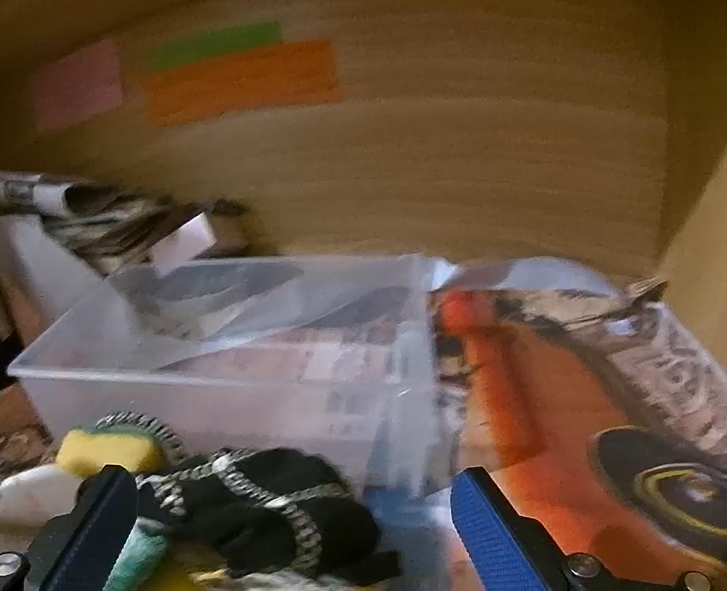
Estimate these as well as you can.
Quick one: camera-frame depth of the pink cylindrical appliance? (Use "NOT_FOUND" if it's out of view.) NOT_FOUND
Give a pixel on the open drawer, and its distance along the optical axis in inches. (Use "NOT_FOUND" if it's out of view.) NOT_FOUND
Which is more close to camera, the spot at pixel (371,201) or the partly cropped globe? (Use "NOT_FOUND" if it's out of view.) NOT_FOUND
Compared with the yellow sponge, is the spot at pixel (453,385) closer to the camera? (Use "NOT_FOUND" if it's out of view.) No
